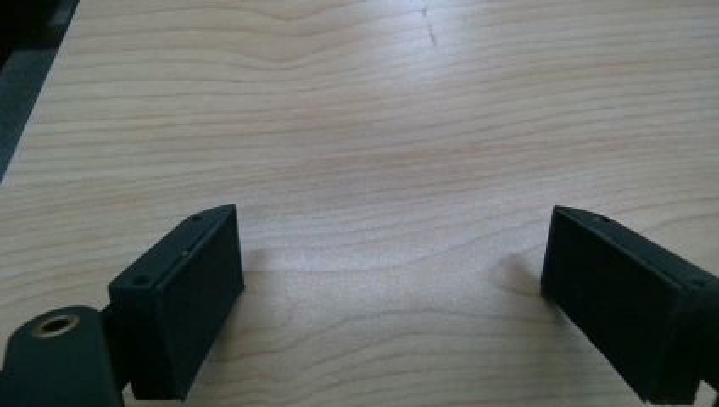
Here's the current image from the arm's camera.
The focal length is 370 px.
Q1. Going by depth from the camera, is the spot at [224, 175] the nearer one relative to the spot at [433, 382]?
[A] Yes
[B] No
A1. B

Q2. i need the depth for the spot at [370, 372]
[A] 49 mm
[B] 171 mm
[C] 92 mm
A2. C

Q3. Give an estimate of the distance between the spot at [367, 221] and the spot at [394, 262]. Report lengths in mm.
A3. 15 mm.

